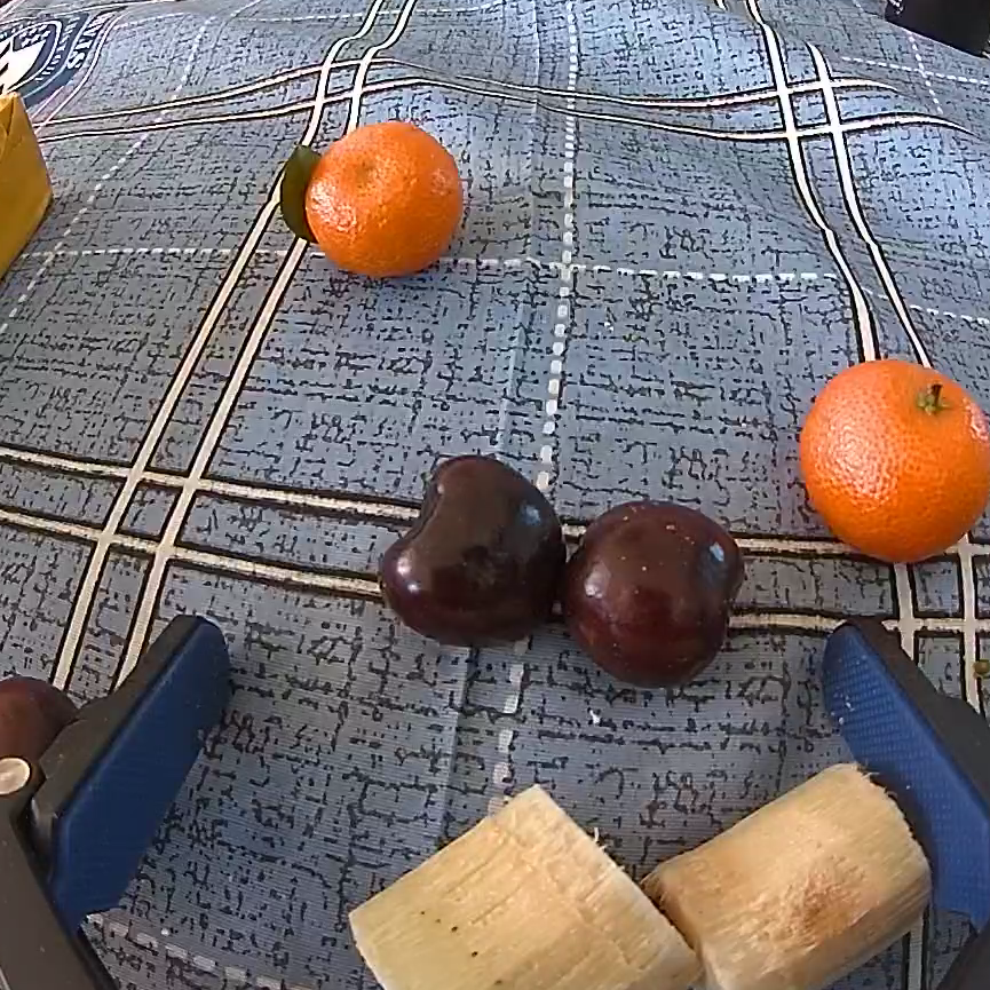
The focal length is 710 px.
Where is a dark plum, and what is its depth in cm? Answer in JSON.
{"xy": [476, 573], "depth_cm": 10.0}
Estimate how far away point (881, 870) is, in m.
0.065
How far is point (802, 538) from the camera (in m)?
0.124
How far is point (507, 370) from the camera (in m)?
0.147
